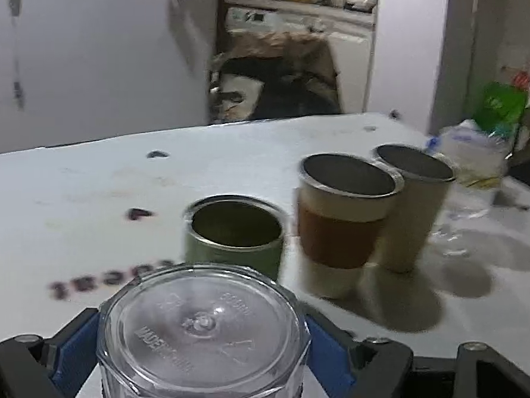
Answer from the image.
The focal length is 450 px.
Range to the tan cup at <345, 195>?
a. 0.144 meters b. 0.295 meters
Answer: b. 0.295 meters
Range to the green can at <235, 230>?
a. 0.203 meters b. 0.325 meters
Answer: b. 0.325 meters
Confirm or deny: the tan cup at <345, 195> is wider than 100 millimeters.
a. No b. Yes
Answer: a. No
